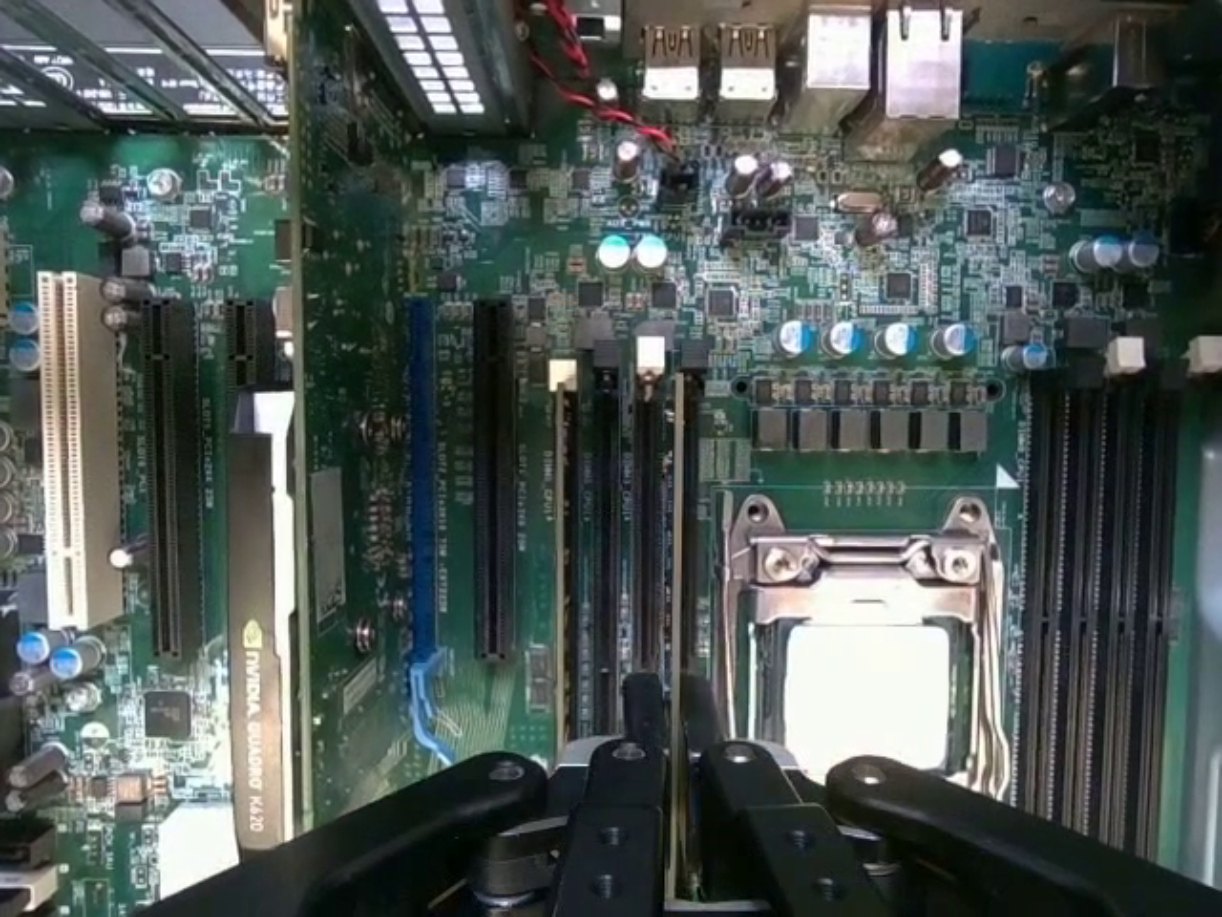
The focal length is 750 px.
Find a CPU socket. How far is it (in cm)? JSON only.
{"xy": [871, 660], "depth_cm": 19.2}
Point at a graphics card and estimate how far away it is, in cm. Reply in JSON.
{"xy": [260, 633], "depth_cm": 12.5}
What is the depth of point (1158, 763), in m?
0.200
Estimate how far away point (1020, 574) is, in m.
0.198
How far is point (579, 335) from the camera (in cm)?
19.1
